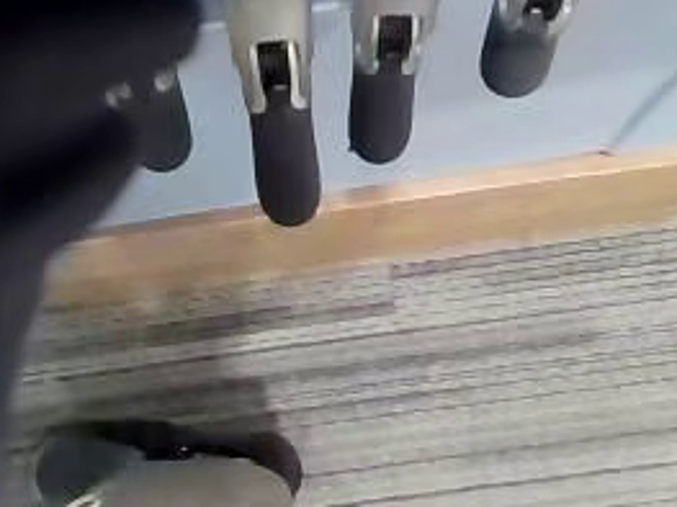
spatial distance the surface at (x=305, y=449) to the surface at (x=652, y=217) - 263 mm
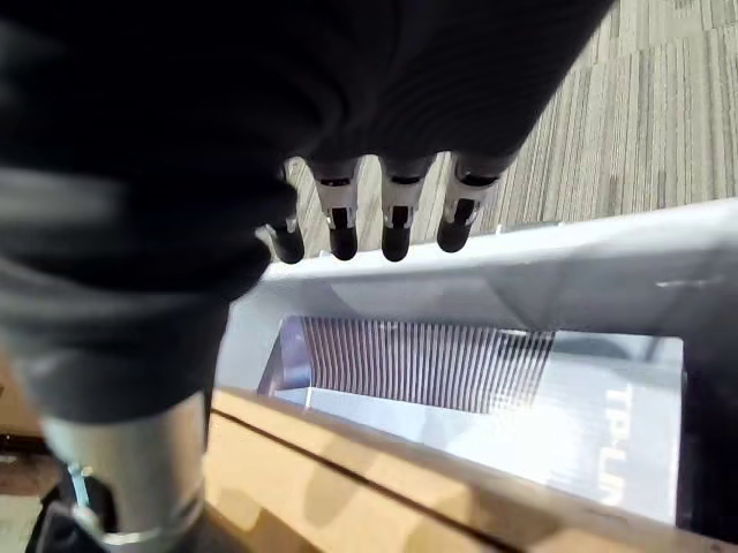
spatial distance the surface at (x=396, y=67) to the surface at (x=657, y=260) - 163 mm
